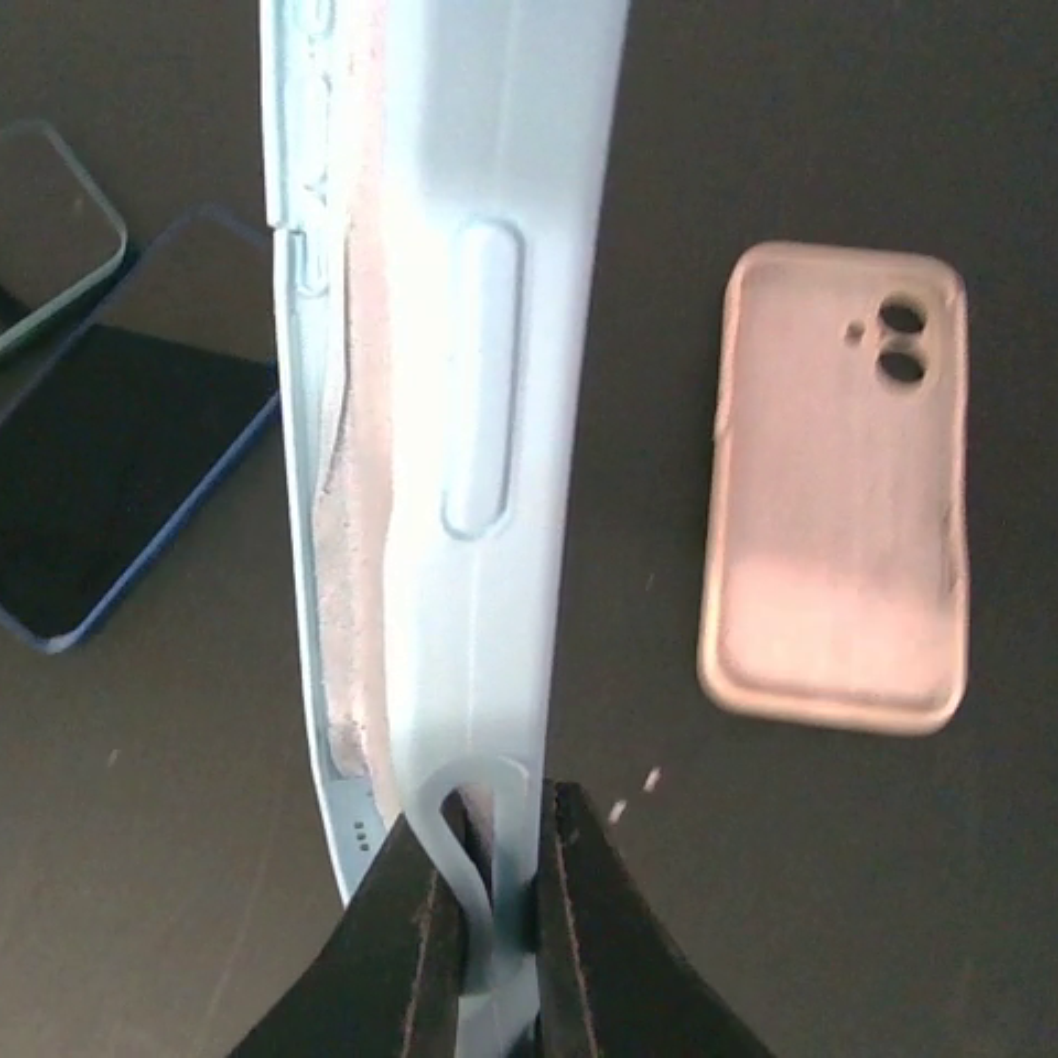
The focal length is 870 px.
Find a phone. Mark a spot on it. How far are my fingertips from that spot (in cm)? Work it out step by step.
Where the fingertips would meet: at (494, 832), depth ≈ 9.6 cm
Phone: at (838, 541), depth ≈ 26.8 cm
Ahead = object depth - fingertip depth = 26.8 - 9.6 = 17.2 cm
Right of the fingertips ≈ 11.2 cm
Down from the fingertips ≈ -3.0 cm
Distance = √(ahead² + right² + down²) = √(17.2² + 11.2² + (-3.0)²) = 20.7 cm
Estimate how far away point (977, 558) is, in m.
0.27
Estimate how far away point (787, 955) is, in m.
0.24
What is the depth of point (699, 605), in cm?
26.7
